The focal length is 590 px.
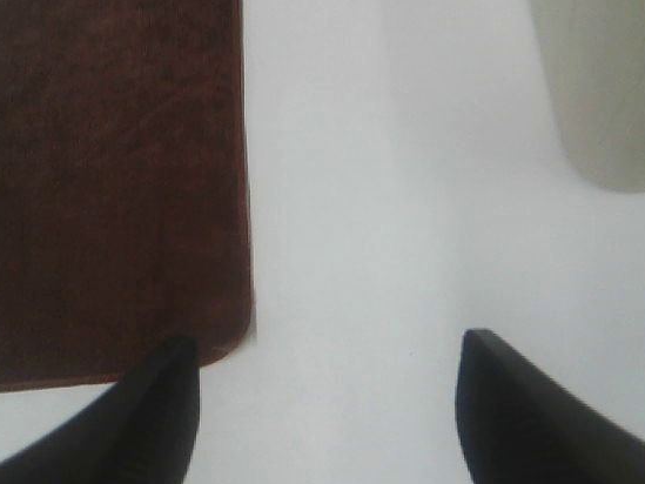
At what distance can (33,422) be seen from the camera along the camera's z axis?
0.327m

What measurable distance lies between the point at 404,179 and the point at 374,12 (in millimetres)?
117

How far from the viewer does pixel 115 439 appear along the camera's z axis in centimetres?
8.0

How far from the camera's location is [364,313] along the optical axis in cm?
31.1

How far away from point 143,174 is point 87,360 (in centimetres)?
11.0

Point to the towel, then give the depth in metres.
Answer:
[91,173], 0.358 metres

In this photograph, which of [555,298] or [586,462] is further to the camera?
[555,298]

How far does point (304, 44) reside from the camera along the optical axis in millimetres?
369

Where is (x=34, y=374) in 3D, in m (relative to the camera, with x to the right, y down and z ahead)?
(-0.159, 0.073, 0.330)

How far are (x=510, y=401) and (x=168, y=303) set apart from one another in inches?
10.23

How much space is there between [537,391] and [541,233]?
231 millimetres

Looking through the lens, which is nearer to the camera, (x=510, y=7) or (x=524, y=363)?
(x=524, y=363)

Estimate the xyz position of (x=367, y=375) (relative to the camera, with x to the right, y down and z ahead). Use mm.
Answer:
(23, 68, 301)

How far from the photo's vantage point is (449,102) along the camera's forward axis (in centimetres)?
33.9

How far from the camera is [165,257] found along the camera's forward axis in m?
0.334

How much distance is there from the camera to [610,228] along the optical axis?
0.989 feet

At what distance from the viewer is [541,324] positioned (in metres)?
0.293

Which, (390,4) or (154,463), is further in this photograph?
(390,4)
